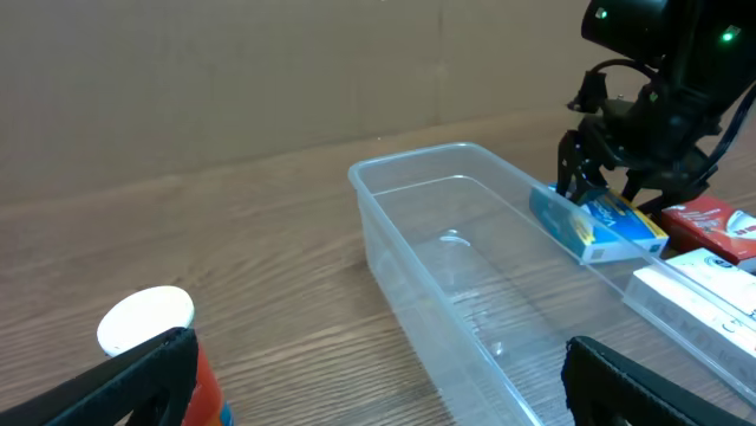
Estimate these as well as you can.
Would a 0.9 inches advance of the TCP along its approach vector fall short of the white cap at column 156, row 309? Yes.
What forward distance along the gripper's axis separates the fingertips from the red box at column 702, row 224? 25.2 centimeters or so.
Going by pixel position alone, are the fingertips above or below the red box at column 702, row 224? In the image, the fingertips are below the red box at column 702, row 224.
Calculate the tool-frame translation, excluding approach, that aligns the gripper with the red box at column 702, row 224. Move 30.9 centimeters to the right and 9.6 centimeters down.
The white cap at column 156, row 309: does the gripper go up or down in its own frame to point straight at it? It's down.
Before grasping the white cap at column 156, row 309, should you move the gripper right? No.
